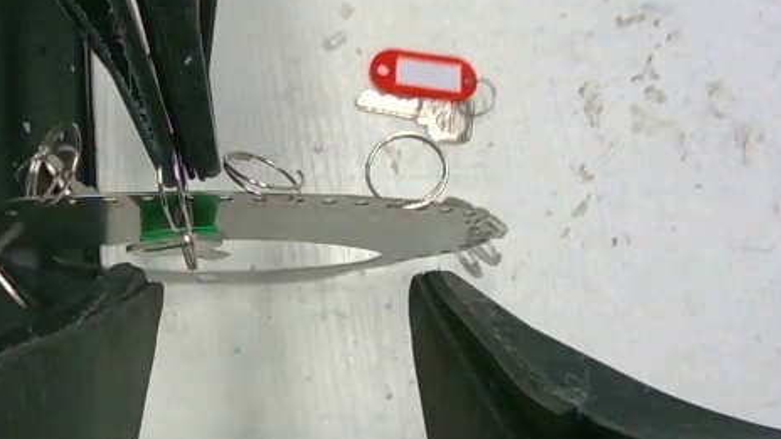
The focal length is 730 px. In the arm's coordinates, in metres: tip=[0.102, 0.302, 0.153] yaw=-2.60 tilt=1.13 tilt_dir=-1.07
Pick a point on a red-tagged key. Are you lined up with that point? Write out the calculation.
Red-tagged key: at (408, 73)
Spot straight below the gripper: (253, 333)
Offset right in the picture ≈ 0.068 m
Offset up in the picture ≈ 0.117 m
Picture right, in the arm's axes = (cos(yaw), sin(yaw)) = (cos(-2.60), sin(-2.60)) = (-0.857, -0.516)
Picture up, in the arm's axes = (-sin(yaw), cos(yaw)) = (0.516, -0.857)
Move = offset right × picture right + offset up × picture up = 0.068 × (-0.857, -0.516) + 0.117 × (0.516, -0.857) = (0.002, -0.135) m
Target = tip + move = (0.102, 0.302) + (0.002, -0.135) = (0.104, 0.167) m
Distance to move = √(0.002² + (-0.135)²) = 0.135 m
Lined up (within 0.02 m)? 0.135 ≥ 0.02, so no
